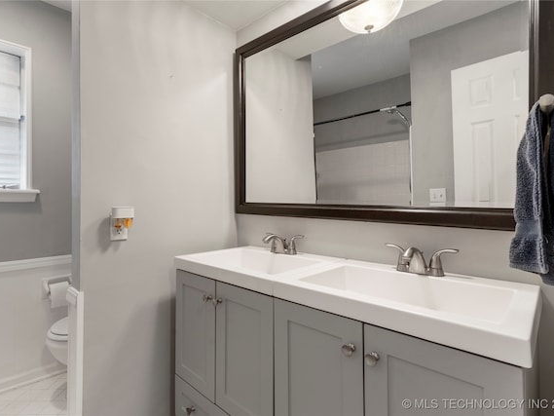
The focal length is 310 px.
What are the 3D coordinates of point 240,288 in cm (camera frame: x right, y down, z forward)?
(-14, 31, 116)

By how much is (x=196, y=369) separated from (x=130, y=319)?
41 centimetres

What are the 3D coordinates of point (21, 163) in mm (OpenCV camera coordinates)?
(-1817, -318, 2130)

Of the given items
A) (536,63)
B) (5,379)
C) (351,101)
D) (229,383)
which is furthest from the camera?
(5,379)

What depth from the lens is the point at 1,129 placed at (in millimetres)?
2059

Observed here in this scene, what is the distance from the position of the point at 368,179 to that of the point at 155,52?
48.8 inches

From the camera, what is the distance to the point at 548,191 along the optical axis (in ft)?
2.25

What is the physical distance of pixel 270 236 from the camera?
1630 millimetres

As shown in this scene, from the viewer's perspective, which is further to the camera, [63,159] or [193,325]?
[63,159]

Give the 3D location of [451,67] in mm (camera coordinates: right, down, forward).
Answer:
(649, -523, 1161)

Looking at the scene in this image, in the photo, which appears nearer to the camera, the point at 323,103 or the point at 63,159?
the point at 323,103

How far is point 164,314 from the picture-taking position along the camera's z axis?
1596 mm

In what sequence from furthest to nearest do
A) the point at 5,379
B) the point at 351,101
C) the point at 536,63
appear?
the point at 5,379 → the point at 351,101 → the point at 536,63

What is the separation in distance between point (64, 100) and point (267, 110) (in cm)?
164

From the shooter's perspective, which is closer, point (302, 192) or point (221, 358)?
point (221, 358)

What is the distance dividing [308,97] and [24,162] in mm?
2026

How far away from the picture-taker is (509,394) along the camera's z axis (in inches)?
25.1

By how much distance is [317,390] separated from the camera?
920 mm

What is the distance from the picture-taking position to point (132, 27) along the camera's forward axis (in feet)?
4.81

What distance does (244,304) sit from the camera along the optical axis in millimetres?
1137

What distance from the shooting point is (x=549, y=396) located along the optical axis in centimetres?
97

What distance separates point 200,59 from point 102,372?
5.47ft

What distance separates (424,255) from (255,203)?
947mm
